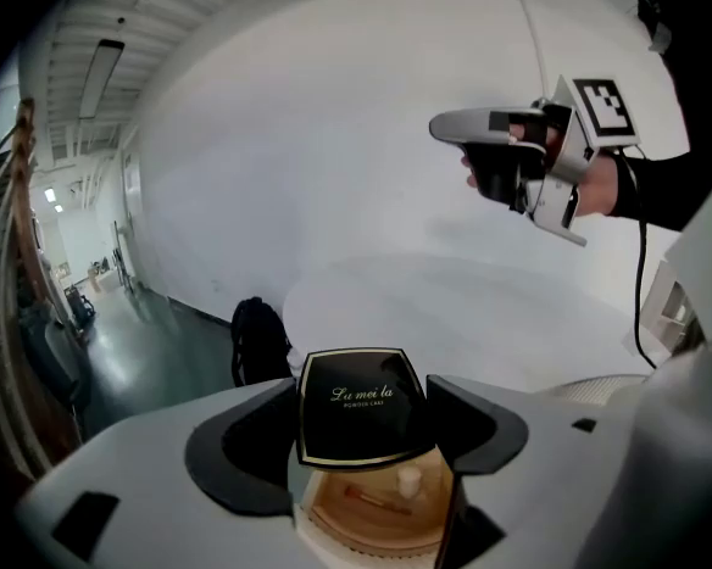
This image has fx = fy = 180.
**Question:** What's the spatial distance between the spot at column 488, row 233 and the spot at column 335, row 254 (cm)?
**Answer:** Approximately 61.6 cm.

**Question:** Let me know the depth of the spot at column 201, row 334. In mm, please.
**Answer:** 1338 mm, roughly.

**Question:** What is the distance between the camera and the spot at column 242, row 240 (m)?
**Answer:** Depth: 0.943 m.

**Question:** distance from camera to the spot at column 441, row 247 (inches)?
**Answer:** Depth: 25.5 in.

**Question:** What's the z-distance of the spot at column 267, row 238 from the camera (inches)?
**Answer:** The camera is 34.6 in from the spot at column 267, row 238.

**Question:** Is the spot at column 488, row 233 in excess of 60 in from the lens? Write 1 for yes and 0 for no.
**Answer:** 0

